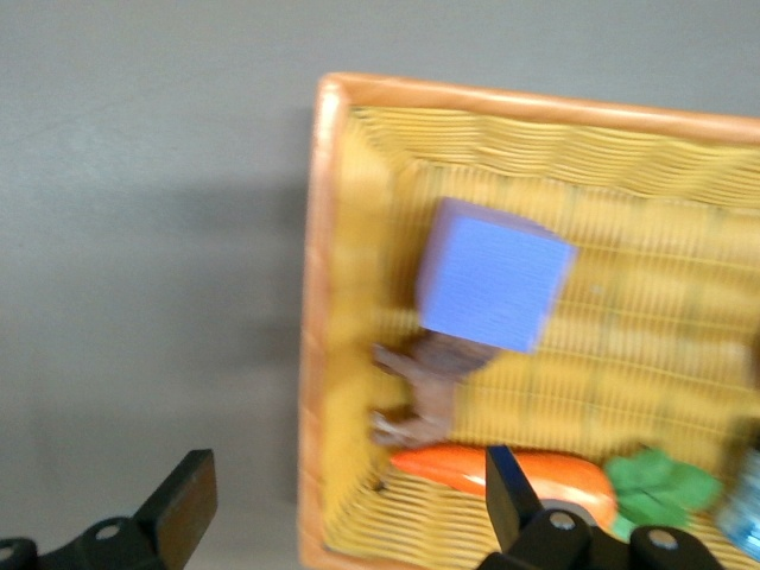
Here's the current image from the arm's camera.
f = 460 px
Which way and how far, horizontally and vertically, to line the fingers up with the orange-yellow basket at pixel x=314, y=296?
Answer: Needs 2.4 cm to the left and 4.6 cm up to point at the orange-yellow basket at pixel x=314, y=296.
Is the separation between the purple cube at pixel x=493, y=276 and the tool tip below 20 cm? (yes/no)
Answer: yes
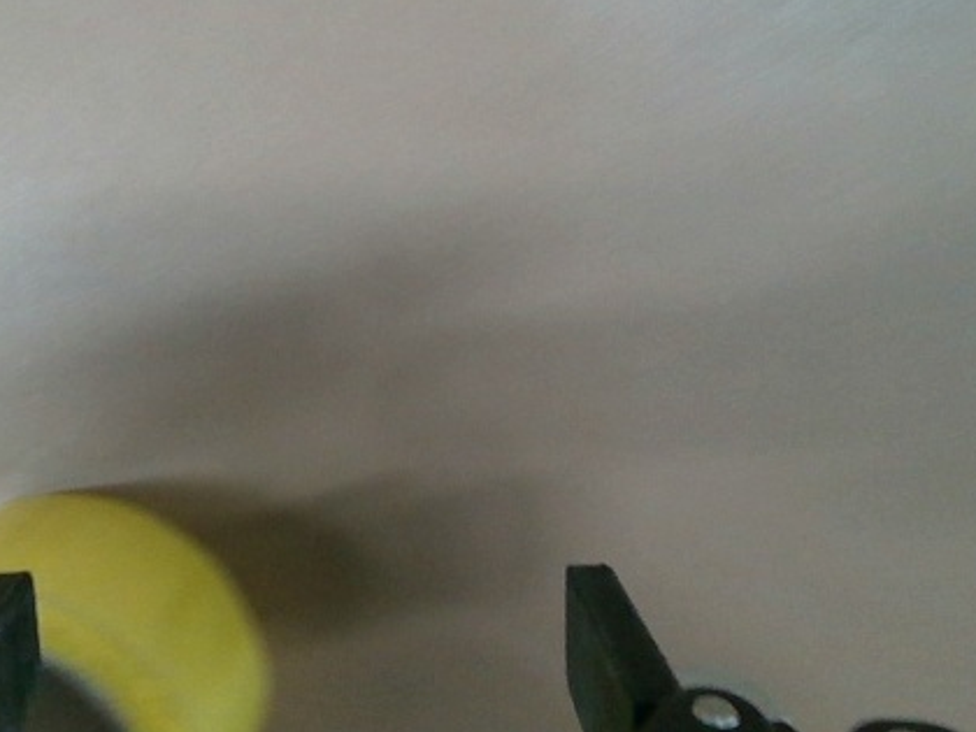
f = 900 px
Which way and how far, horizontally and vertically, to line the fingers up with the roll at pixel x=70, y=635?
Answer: Needs 5.7 cm to the left and 3.3 cm down to point at the roll at pixel x=70, y=635.
